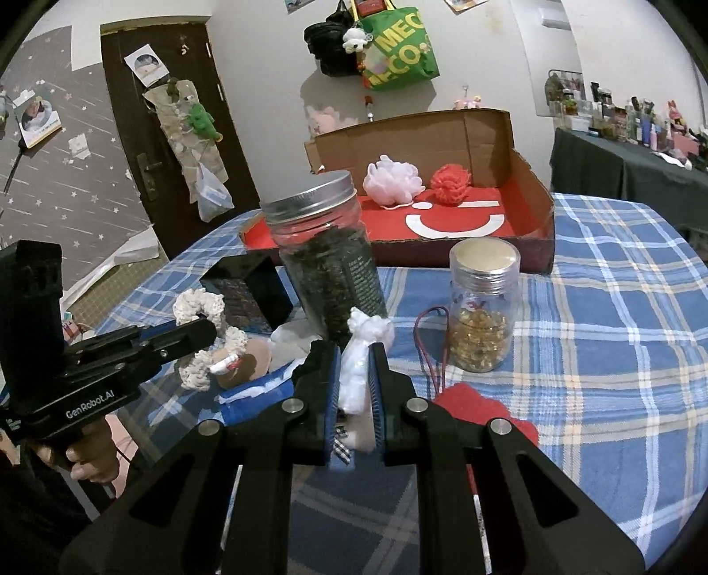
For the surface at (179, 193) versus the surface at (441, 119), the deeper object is the surface at (179, 193).
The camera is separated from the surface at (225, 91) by 1.335 m.
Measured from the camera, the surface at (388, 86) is 0.957 m away.
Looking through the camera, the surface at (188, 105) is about 1.108 m away.
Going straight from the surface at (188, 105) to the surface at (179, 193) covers 0.544 m.
